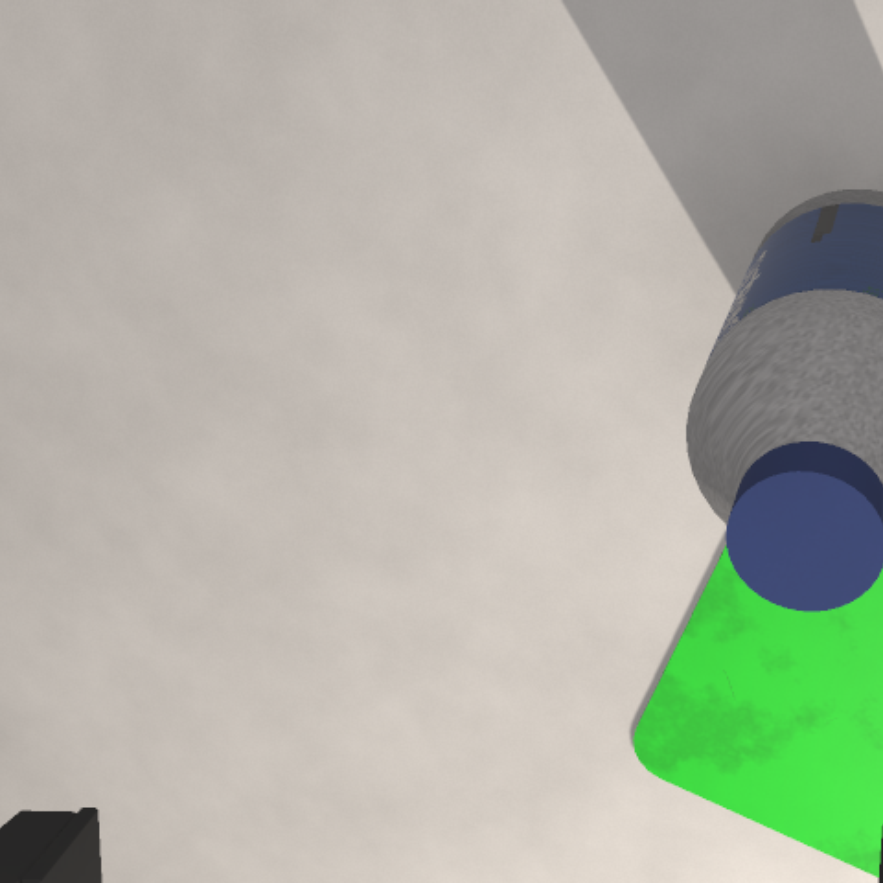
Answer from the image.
the bottle side relative to gripper (left/right): Right
the bottle forward distance from tips along the approach axis: 13.2 cm
gripper move toward the point at [869, 519]: Right by 6.0 cm, up by 0.8 cm, forward by 10.9 cm
the point at [34, 576] fingertip range: 40.6 cm
